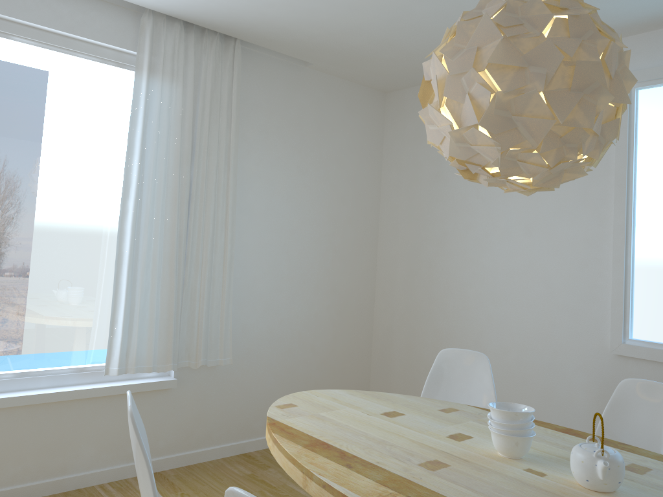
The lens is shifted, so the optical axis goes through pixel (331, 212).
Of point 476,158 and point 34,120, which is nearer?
point 476,158

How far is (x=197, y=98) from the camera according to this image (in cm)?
358

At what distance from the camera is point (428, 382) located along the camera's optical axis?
9.80 ft

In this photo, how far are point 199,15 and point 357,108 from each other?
1.56m

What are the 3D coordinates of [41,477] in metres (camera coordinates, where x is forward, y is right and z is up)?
(3.00, -1.52, -1.39)

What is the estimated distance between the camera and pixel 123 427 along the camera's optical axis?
10.8ft

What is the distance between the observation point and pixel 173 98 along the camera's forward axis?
11.3ft

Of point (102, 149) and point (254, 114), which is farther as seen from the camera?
point (254, 114)

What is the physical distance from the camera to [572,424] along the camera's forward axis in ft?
10.9

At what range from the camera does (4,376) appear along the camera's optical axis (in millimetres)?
2961

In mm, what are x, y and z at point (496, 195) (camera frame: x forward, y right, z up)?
(3862, 1111, 112)

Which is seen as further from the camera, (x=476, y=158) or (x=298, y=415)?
(x=298, y=415)

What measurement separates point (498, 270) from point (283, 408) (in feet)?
6.61

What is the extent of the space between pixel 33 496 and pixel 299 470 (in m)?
2.02

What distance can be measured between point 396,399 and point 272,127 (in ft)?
7.02

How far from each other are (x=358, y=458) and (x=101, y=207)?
2.22m

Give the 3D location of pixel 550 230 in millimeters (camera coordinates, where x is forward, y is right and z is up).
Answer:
(3547, 1357, -114)

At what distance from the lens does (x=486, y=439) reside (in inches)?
81.3

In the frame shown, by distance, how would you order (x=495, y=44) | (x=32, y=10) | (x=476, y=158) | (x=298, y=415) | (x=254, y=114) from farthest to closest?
(x=254, y=114), (x=32, y=10), (x=298, y=415), (x=476, y=158), (x=495, y=44)

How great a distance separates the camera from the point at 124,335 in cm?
319

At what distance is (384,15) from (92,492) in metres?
3.05

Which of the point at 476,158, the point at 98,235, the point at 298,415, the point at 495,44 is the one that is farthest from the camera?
the point at 98,235

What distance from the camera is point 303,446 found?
1868 mm
